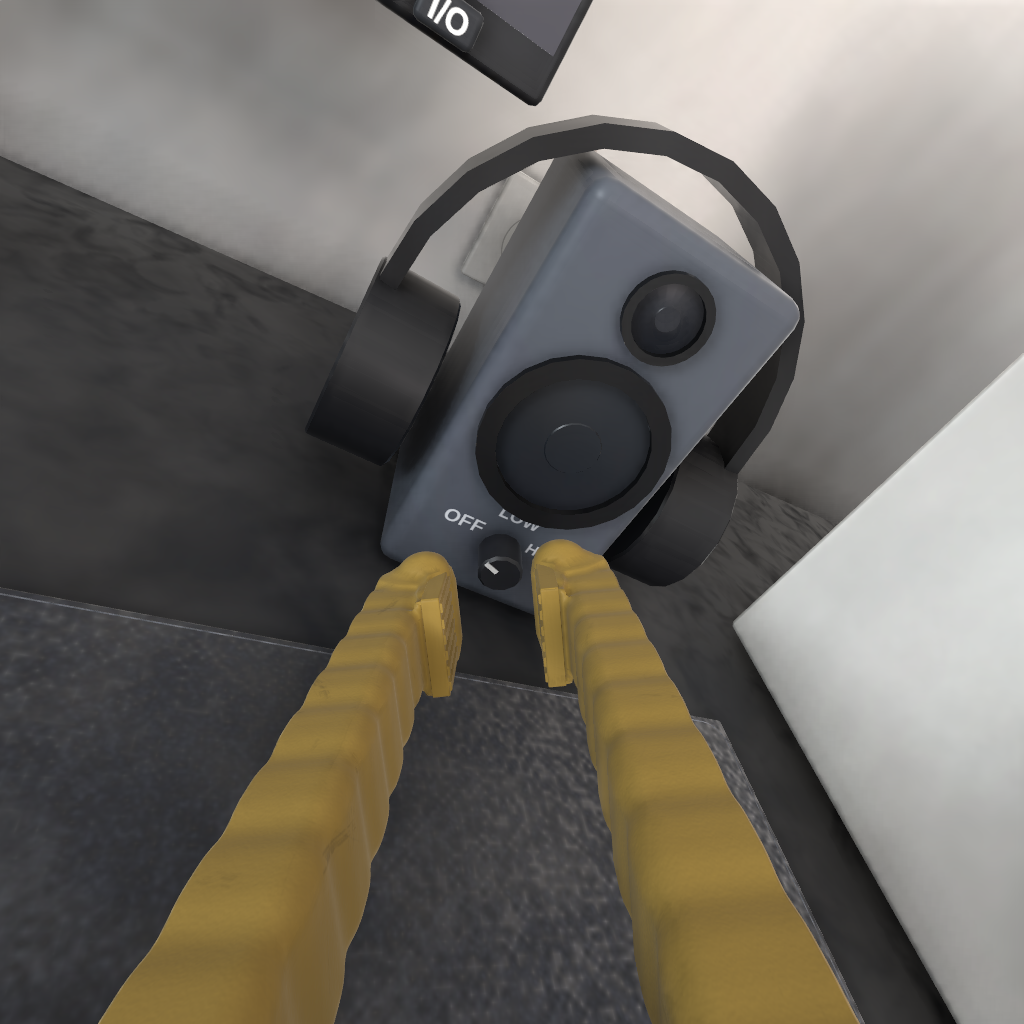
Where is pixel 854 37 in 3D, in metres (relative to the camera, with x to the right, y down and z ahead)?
(0.240, -0.333, 0.452)

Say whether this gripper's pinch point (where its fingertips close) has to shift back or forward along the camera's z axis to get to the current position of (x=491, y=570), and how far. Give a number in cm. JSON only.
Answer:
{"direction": "forward", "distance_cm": 4.6}

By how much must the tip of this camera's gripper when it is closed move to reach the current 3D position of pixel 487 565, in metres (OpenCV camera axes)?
(-0.005, -0.011, 0.045)

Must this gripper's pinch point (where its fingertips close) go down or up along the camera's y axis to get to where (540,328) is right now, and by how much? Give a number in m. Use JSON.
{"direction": "up", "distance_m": 0.101}

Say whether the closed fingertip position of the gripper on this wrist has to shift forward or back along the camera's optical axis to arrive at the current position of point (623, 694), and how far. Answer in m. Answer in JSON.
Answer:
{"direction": "back", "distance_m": 0.101}

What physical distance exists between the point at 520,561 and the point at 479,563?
18 millimetres

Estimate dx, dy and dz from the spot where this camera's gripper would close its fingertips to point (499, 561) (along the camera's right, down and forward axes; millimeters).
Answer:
(0, -12, 44)

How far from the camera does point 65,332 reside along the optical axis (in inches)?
11.86

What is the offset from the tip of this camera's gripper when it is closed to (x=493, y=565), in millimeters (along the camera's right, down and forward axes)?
(-2, -11, 45)

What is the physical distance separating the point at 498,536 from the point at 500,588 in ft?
0.076

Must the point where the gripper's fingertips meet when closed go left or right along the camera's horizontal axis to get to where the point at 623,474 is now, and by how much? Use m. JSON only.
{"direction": "right", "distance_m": 0.053}

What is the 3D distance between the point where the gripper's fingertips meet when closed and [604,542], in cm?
8.3

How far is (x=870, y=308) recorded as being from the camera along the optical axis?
1.976ft

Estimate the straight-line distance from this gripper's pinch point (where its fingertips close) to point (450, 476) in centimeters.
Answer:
6.6

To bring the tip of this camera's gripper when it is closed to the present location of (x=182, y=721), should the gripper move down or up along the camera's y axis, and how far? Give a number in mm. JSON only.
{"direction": "down", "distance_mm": 30}

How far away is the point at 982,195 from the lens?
0.549m

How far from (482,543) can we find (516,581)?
2.3 centimetres

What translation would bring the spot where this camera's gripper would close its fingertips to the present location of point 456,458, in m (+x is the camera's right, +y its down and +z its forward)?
(-0.017, -0.056, 0.035)

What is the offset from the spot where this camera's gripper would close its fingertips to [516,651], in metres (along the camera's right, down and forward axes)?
(0.008, 0.032, 0.071)

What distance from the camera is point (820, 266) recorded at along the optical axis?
0.564 meters
